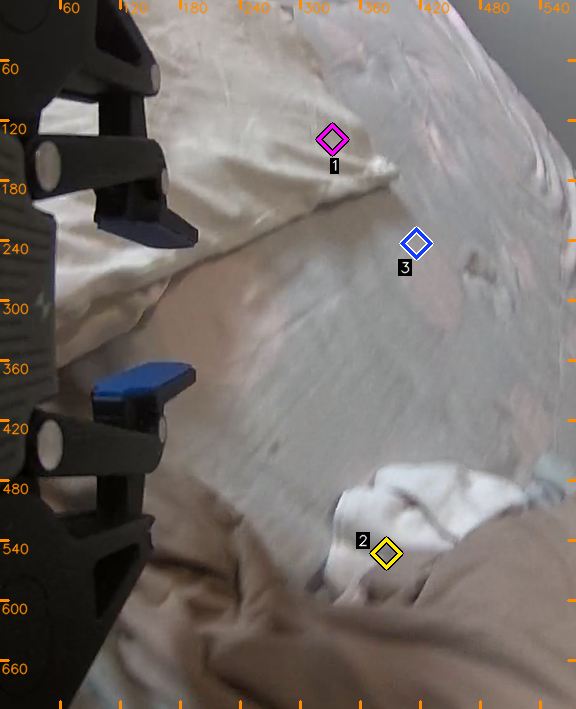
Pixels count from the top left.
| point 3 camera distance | 34.9 centimetres. |
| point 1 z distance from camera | 32.2 centimetres. |
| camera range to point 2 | 21.3 centimetres. |
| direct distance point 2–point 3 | 23.3 centimetres. |
